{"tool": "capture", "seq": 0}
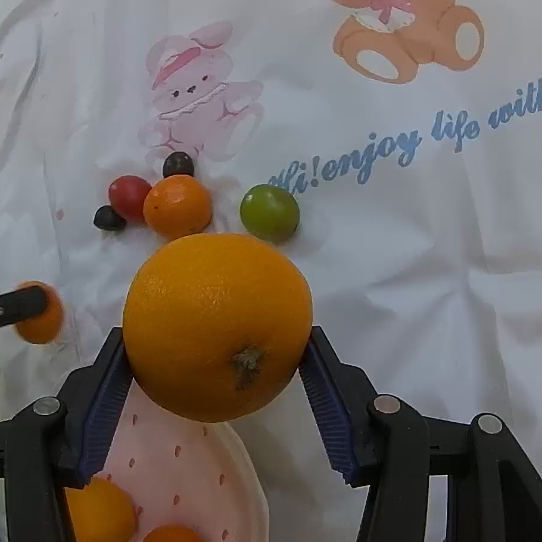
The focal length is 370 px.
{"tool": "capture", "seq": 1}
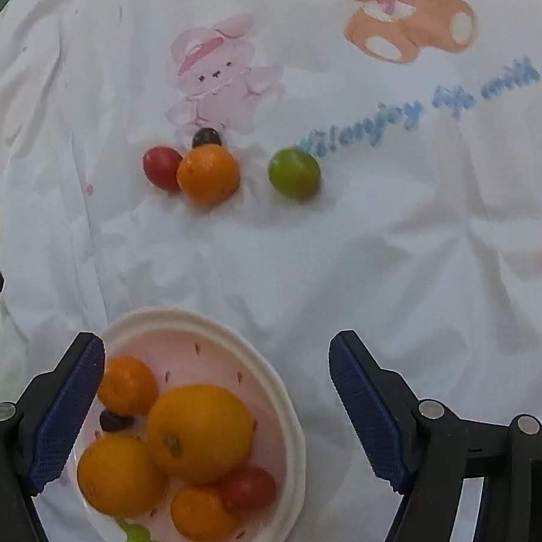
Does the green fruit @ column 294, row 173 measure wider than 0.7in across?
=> Yes
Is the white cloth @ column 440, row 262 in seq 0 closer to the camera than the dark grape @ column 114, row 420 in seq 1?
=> Yes
